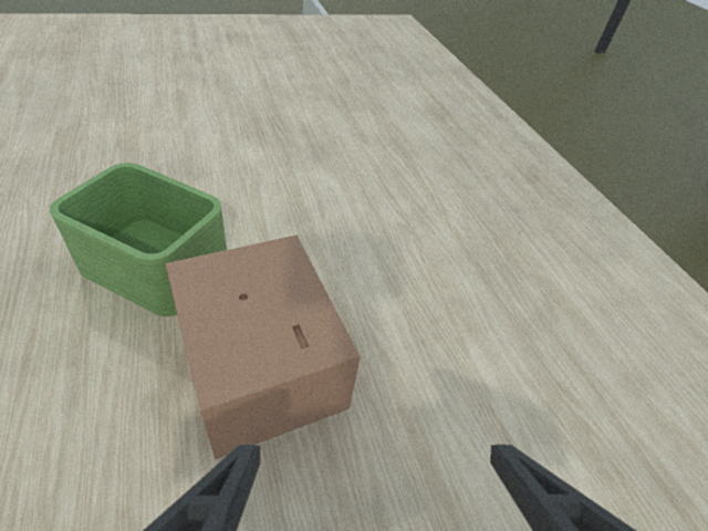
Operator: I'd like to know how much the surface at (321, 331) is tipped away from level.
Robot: 0°
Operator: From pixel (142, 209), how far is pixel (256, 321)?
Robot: 17.6 cm
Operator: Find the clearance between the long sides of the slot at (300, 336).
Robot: 0.4 cm
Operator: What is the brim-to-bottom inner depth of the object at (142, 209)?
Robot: 5.1 cm
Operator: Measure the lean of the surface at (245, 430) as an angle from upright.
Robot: 0°
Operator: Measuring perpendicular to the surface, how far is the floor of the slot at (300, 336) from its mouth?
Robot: 0.4 cm
